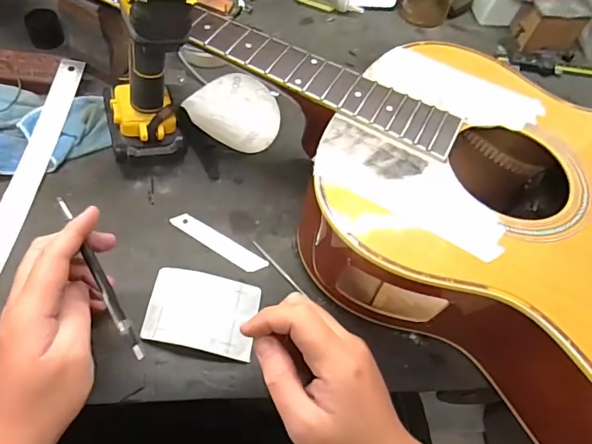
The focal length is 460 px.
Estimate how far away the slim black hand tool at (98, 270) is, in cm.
35.7
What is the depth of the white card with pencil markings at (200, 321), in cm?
41.0
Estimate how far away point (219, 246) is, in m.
0.450
